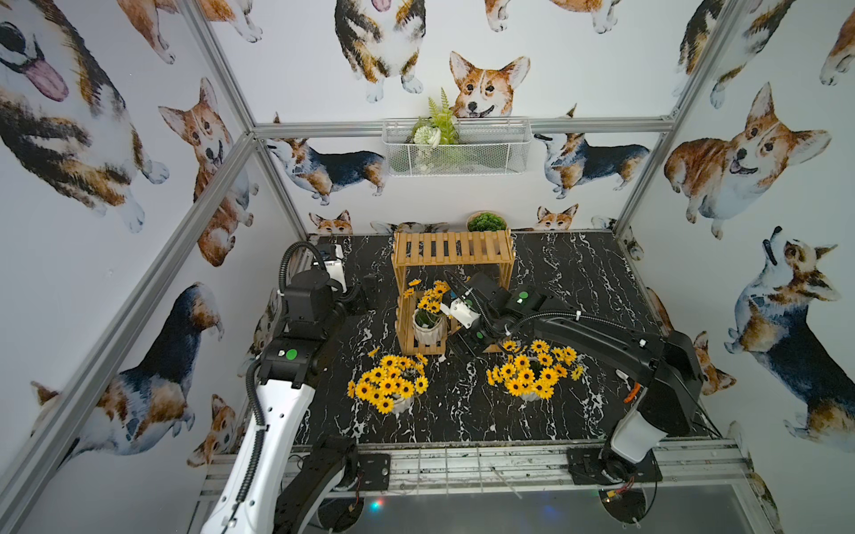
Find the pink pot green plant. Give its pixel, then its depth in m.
(481, 220), 1.111 m
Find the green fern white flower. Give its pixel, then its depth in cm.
(435, 130), 82.8 cm
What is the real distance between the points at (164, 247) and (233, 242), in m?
0.22
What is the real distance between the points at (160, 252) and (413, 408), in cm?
64.1
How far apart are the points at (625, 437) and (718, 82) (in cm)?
86.5
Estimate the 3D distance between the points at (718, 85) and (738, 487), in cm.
94.2
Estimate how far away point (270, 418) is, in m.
0.43
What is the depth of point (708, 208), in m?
0.87
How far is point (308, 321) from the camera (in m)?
0.50
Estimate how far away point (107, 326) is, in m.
0.53
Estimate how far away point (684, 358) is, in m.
0.45
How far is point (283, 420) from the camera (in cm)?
42.9
